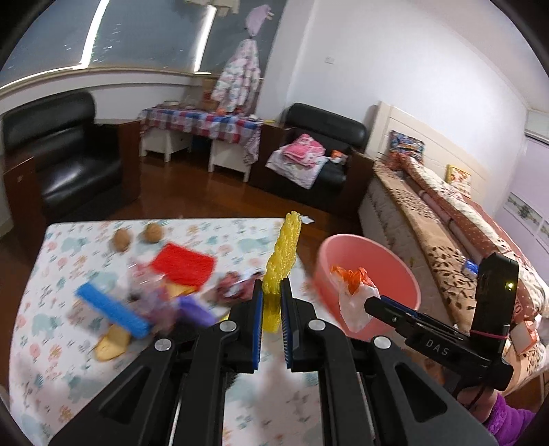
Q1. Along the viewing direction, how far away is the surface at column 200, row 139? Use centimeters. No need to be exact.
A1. 212 cm

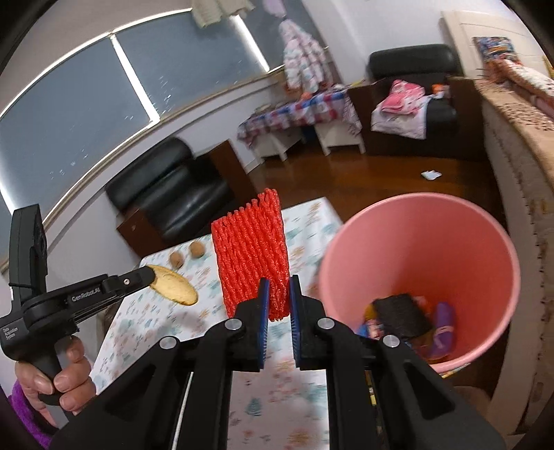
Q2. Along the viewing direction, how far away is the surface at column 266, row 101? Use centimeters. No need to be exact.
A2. 229 cm

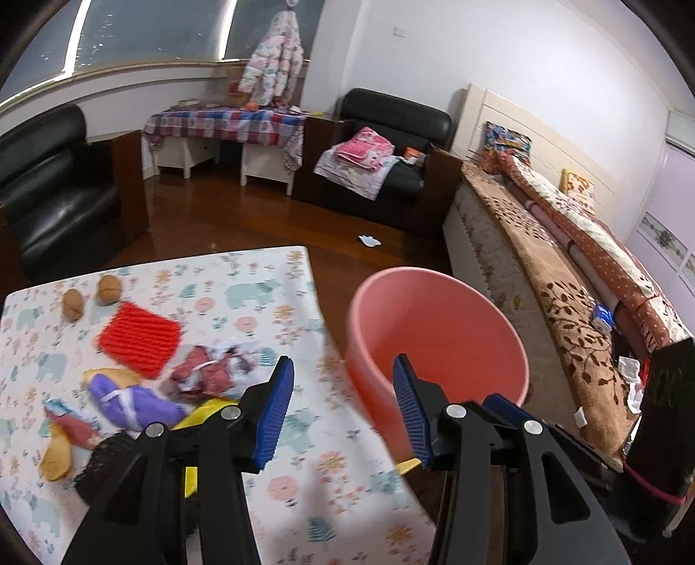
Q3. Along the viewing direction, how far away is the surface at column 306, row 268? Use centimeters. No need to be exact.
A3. 34 cm

